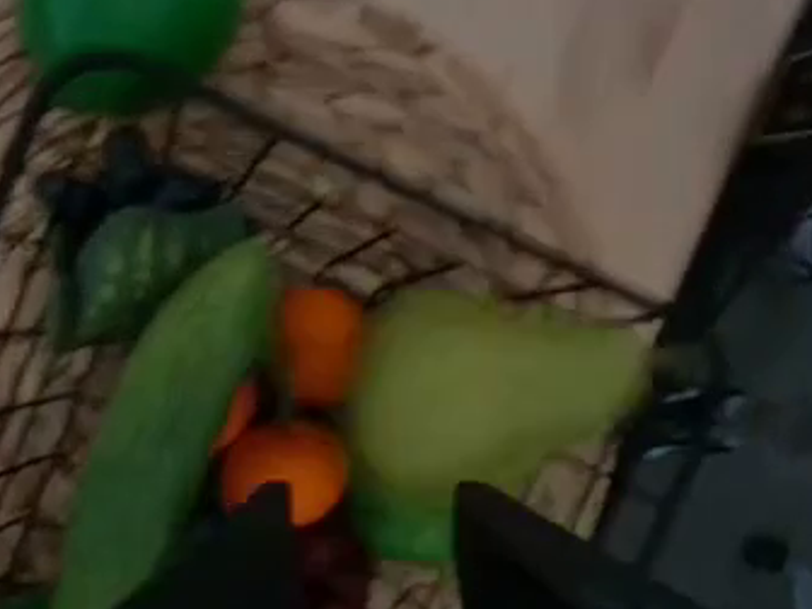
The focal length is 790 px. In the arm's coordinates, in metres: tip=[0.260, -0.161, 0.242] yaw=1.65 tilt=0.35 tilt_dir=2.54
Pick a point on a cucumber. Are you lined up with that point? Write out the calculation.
Cucumber: pixel (204, 339)
Spot straight below the gripper: (235, 401)
Gap right in the image ~ -0.015 m
Gap up in the image ~ 0.022 m
Image right, in the arm's axes = (cos(yaw), sin(yaw)) = (cos(1.65), sin(1.65)) = (-0.079, 0.997)
Image up, in the arm's axes = (-sin(yaw), cos(yaw)) = (-0.997, -0.079)
Move = gap right * image right + gap up * image up = -0.015 * (-0.079, 0.997) + 0.022 * (-0.997, -0.079) = (-0.021, -0.017) m
Target = tip + move = (0.260, -0.161) + (-0.021, -0.017) = (0.239, -0.178) m
Length of the move = sqrt((-0.021)**2 + (-0.017)**2) = 0.027 m
Lined up (within 0.02 m)? 0.027 >= 0.02, so no
